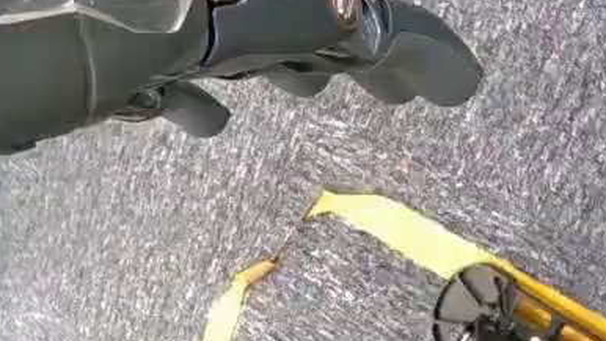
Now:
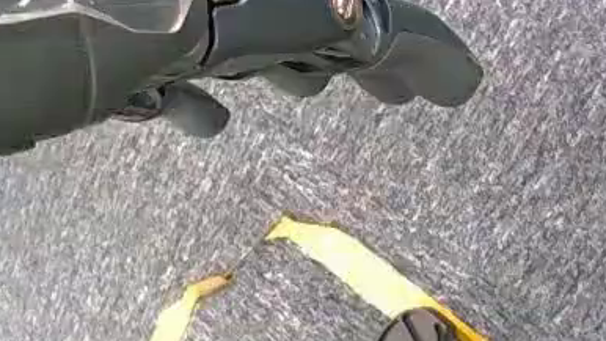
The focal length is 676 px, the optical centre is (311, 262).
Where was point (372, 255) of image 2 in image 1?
[419, 217]
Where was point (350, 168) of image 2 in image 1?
[387, 132]
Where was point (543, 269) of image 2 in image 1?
[603, 205]
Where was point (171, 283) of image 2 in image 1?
[218, 275]
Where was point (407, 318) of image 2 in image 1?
[464, 276]
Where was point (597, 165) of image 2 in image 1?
out of view
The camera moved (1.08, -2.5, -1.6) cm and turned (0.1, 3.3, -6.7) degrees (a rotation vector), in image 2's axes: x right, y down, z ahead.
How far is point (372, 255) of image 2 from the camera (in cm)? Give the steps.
In image 1: (419, 217)
Lens distortion: small
Corrected for the turn = (419, 217) rotated by (-0.1, -3.3, 6.7) degrees = (384, 229)
Disparity in y = 229 − 255 = -26 px
Pixels from centre = 229 − 262 = -33 px
Depth = (focal length × move down − pixels from centre × move ahead) / disparity = (676 × (-2.5) − (-33) × (-1.6)) / (-26) = (-1690 − 52.8) / (-26) = -1742.8 / (-26) = 67.0 cm
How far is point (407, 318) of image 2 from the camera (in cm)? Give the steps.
In image 1: (464, 276)
Lens distortion: small
Corrected for the turn = (464, 276) rotated by (-0.1, -3.3, 6.7) degrees = (421, 292)
Disparity in y = 292 − 318 = -26 px
Pixels from centre = 292 − 262 = 30 px
Depth = (focal length × move down − pixels from centre × move ahead) / disparity = (676 × (-2.5) − 30 × (-1.6)) / (-26) = (-1690 − (-48)) / (-26) = -1642 / (-26) = 63.2 cm
